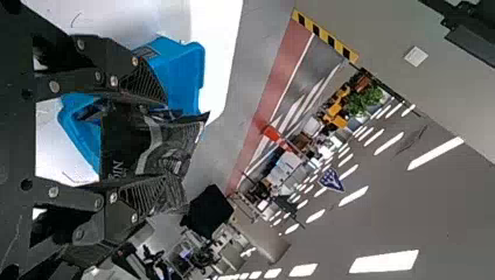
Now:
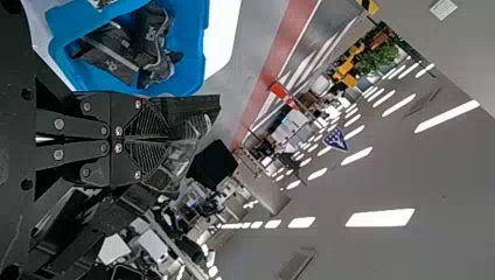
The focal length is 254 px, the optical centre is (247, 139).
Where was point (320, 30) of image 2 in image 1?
[308, 76]
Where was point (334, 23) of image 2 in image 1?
[320, 69]
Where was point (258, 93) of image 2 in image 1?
[252, 137]
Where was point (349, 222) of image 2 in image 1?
[352, 268]
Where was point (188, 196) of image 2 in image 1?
[182, 246]
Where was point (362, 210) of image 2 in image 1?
[365, 254]
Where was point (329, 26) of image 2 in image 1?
[316, 72]
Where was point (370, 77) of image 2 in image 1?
[359, 117]
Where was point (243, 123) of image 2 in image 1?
[237, 167]
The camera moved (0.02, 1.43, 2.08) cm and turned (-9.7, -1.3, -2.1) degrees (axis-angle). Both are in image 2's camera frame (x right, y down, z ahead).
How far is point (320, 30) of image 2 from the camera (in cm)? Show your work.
In image 1: (308, 76)
Lens distortion: small
With the camera's turn undone = (308, 76) rotated by (9.7, 1.3, 2.1) degrees = (321, 30)
Shift in x = 321 - 320 = 1 px, too small to triangulate
Depth ≈ 441.1 cm
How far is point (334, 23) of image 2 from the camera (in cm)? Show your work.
In image 1: (320, 69)
Lens distortion: small
With the camera's turn undone = (320, 69) rotated by (9.7, 1.3, 2.1) degrees = (335, 22)
Shift in x = 335 - 334 = 1 px, too small to triangulate
Depth ≈ 471.9 cm
